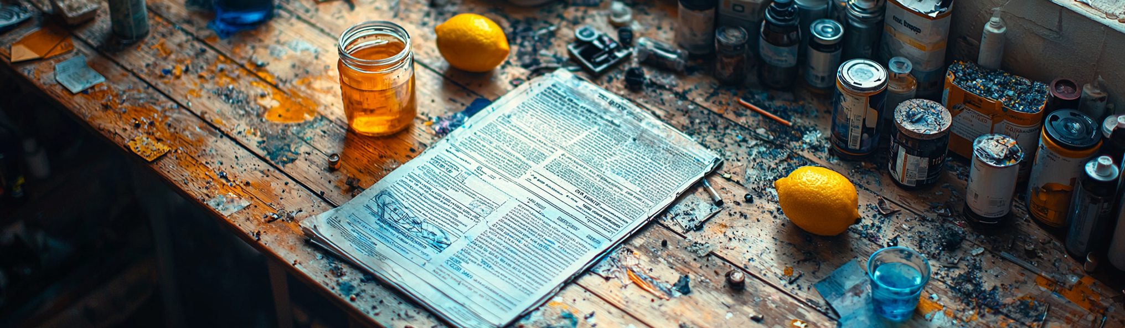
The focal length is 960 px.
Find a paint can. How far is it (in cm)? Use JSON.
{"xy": [1060, 165], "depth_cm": 88.6}
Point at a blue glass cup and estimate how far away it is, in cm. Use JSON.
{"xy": [897, 281], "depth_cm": 88.2}
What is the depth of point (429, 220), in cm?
96.2
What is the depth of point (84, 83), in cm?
111.7
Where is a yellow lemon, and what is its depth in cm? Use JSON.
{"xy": [818, 200], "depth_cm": 90.2}
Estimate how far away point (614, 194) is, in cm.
98.6
